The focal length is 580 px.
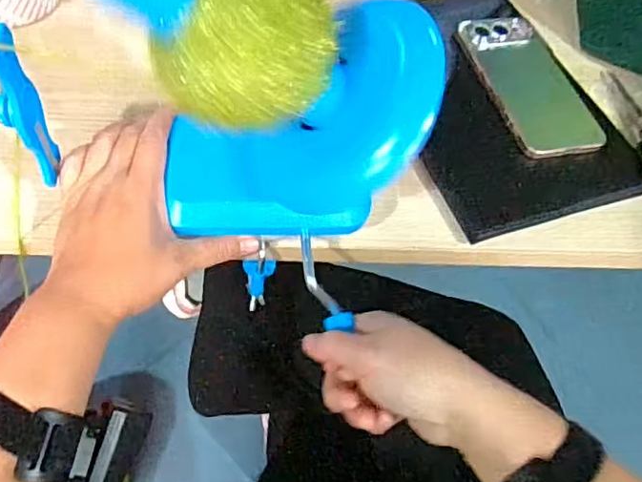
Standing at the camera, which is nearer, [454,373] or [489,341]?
[454,373]

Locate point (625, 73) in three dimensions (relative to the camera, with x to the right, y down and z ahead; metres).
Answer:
(0.292, -0.167, 0.592)

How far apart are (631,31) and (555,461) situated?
0.43 meters

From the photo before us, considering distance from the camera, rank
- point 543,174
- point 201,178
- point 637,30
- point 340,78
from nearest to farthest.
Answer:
point 340,78 < point 201,178 < point 543,174 < point 637,30

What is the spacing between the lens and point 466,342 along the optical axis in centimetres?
55.5

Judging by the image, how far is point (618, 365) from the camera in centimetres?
168.7

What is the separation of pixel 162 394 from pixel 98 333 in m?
0.75

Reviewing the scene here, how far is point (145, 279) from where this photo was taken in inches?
13.98

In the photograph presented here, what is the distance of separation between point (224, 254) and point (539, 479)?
221mm

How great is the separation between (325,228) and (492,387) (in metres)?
0.14

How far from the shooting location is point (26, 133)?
326mm

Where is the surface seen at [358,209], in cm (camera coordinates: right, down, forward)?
(2.4, -2.4, 41.2)

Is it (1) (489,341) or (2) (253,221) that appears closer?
(2) (253,221)

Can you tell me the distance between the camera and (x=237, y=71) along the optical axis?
0.906 ft

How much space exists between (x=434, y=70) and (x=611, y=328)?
5.027 ft

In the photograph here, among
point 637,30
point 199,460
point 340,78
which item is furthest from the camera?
point 199,460

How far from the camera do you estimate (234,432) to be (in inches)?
41.38

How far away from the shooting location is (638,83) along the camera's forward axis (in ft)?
1.92

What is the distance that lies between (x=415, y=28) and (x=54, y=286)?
10.36 inches

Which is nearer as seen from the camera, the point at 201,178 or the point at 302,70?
the point at 302,70

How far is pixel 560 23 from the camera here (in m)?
0.63

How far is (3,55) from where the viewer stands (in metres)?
0.28

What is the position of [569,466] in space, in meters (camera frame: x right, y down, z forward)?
(0.128, 0.116, 0.341)
